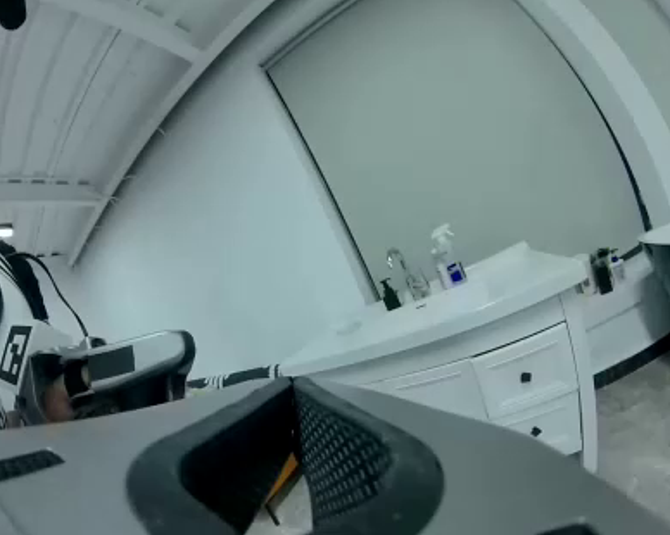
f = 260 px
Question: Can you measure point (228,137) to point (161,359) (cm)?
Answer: The distance is about 174.5 cm.

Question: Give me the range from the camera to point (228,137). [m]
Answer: Its depth is about 1.501 m.

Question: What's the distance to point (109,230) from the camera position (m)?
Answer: Somewhere near 2.269 m.

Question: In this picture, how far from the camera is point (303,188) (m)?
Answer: Roughly 1.360 m.

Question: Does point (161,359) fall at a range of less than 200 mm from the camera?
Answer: yes

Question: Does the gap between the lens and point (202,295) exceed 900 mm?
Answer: yes

